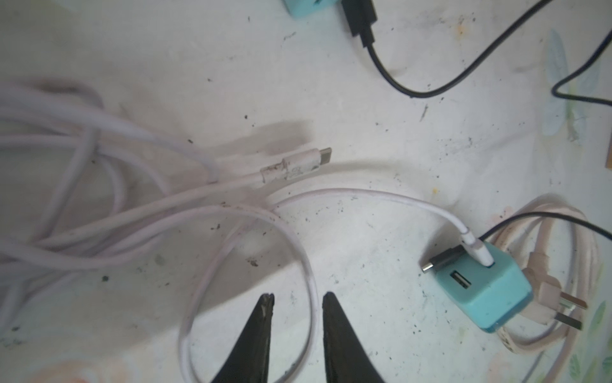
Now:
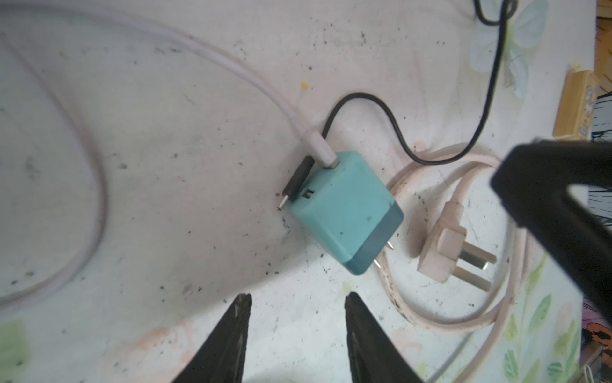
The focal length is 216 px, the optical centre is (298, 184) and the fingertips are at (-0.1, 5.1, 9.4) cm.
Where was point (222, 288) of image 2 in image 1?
[389, 349]
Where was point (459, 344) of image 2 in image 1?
[537, 357]
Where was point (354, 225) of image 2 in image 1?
[497, 308]
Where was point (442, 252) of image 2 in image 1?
[543, 303]
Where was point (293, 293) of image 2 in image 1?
[429, 343]
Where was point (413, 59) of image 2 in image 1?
[503, 143]
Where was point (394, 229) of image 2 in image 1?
[524, 306]
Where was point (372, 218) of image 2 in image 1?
[511, 302]
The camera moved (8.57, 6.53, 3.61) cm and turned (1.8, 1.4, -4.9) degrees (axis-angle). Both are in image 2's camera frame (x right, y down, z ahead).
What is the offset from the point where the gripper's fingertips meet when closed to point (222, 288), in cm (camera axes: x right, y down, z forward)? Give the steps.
In image 1: (389, 349)
Lens distortion: small
With the camera's turn undone = (389, 349) rotated by (-1.8, -1.4, 4.9) degrees = (370, 366)
Disparity in x = 370 - 222 = 148 px
Pixels from centre = 370 - 298 = 72 px
Depth = (focal length * move right - pixels from centre * move ahead) / disparity = (216 * 8.57 - 72 * 3.61) / 148 = (1851.12 - 259.92) / 148 = 1591.2 / 148 = 10.8 cm
Right of the camera ~ -3.8 cm
Down from the camera ~ 4.8 cm
Offset = (right, down, depth) - fingertips = (-3.8, 4.8, 10.8) - (-0.1, 5.1, 9.4) = (-3.7, -0.3, 1.4) cm
Between the fingers? maybe
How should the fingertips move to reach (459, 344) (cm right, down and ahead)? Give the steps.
In image 1: (537, 357)
Lens distortion: small
With the camera's turn undone = (537, 357) rotated by (-1.8, -1.4, 4.9) degrees = (516, 384)
Disparity in x = 516 - 459 = 57 px
Pixels from centre = 516 - 298 = 218 px
Depth = (focal length * move right - pixels from centre * move ahead) / disparity = (216 * 8.57 - 218 * 3.61) / 57 = (1851.12 - 786.98) / 57 = 1064.14 / 57 = 18.7 cm
Right of the camera ~ 14.1 cm
Down from the camera ~ 13.0 cm
Offset = (right, down, depth) - fingertips = (14.1, 13.0, 18.7) - (-0.1, 5.1, 9.4) = (14.2, 7.9, 9.3) cm
Between the fingers? no
